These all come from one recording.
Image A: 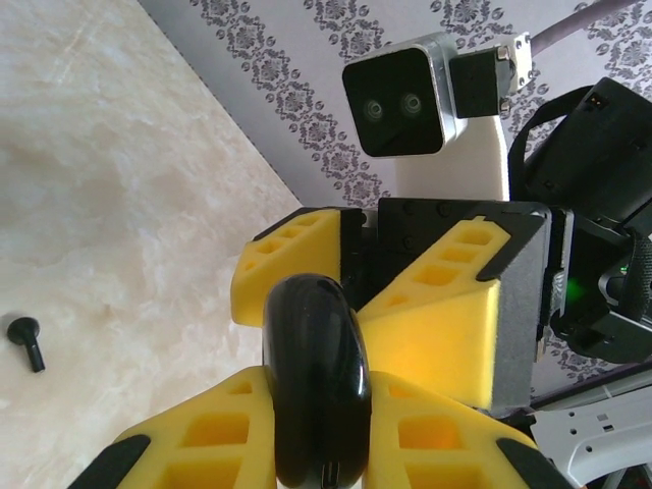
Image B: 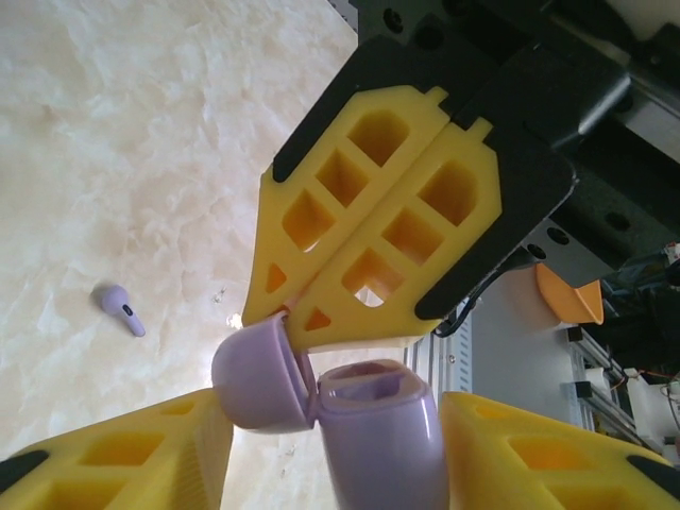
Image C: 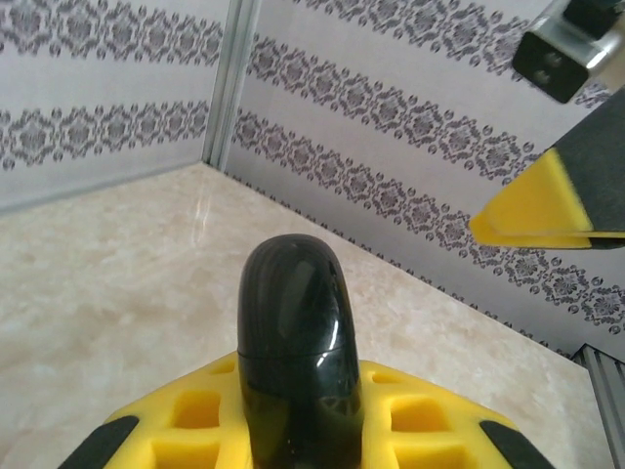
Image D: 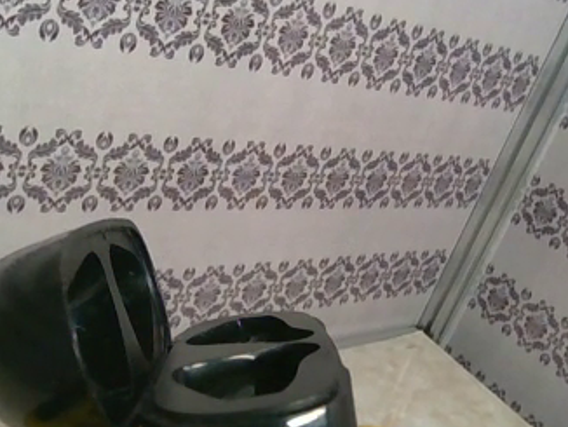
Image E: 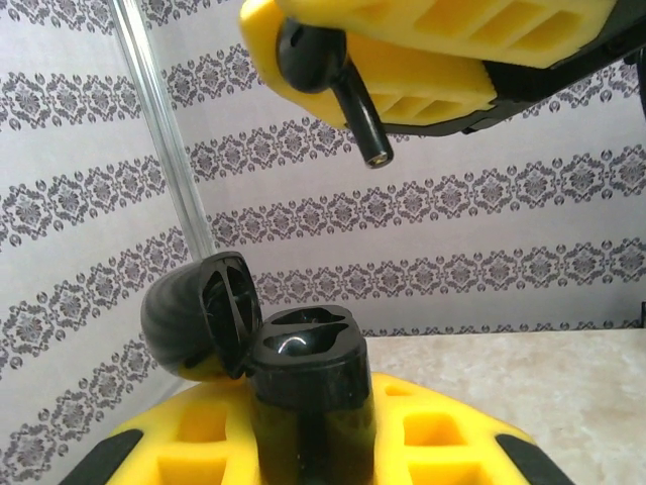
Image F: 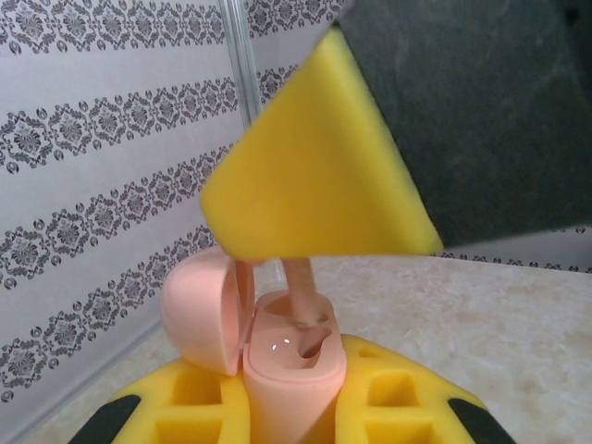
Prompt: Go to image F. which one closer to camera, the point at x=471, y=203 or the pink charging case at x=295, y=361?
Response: the point at x=471, y=203

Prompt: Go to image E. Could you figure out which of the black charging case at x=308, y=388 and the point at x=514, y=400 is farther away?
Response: the point at x=514, y=400

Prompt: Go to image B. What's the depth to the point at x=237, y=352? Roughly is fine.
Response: ~7 centimeters

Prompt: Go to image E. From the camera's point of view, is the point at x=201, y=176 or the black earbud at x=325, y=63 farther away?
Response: the point at x=201, y=176

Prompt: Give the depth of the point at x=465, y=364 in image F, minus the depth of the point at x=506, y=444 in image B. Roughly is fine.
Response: 38 centimeters

